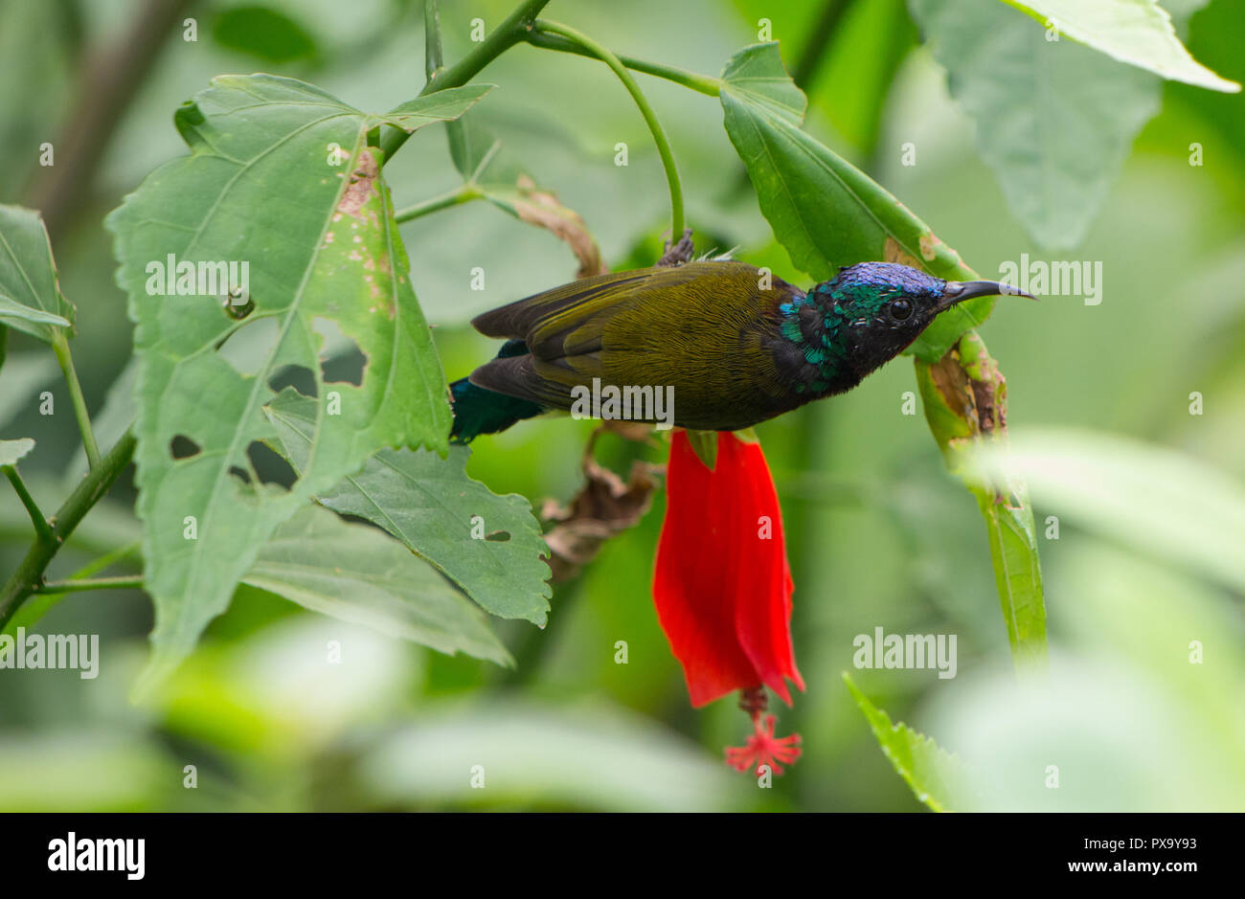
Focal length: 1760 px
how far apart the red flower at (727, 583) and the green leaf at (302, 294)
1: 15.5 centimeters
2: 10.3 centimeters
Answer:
2
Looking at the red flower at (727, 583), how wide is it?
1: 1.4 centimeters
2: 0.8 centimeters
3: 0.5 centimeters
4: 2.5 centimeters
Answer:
4
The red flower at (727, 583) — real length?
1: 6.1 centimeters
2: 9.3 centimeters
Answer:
1
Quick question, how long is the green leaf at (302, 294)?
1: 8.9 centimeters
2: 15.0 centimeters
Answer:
1
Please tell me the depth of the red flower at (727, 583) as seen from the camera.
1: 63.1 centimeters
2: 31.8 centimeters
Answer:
2
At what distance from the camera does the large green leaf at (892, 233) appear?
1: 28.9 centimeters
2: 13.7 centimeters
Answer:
1
